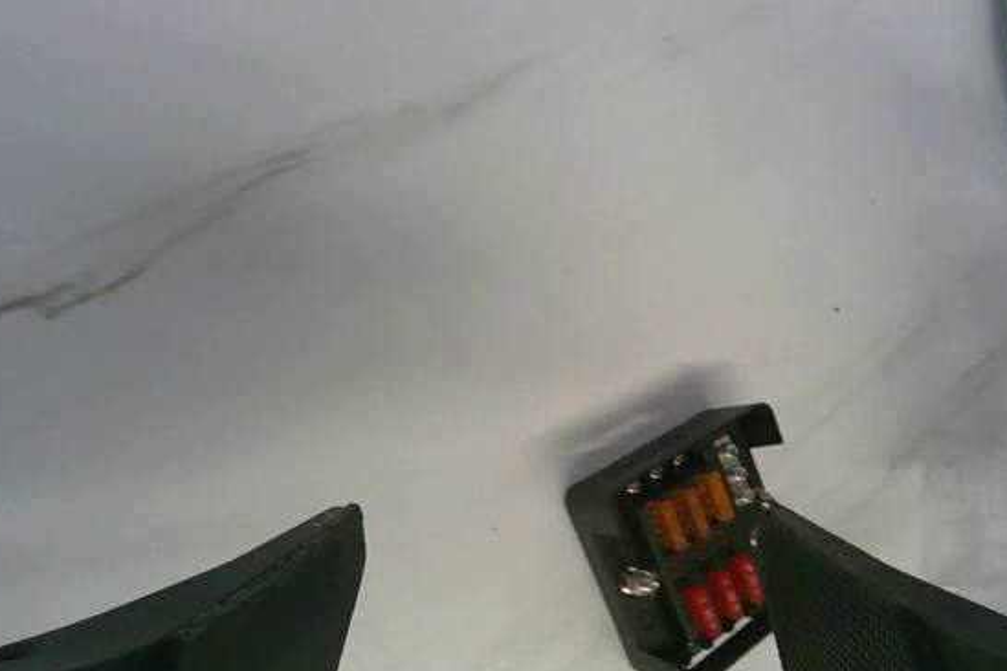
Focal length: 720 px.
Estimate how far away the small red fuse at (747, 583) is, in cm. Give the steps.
Actual size ~ 2.0 cm
Edges: (737, 555), (754, 604)
Size in the image = sqrt((754 - 737)**2 + (604 - 555)**2) = 52 px
Distance = focal length * actual size / size in the image = 720 * 2.0 / 52 = 27.7 cm
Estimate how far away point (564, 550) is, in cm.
27.8
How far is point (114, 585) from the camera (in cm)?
20.5
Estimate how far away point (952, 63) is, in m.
0.423
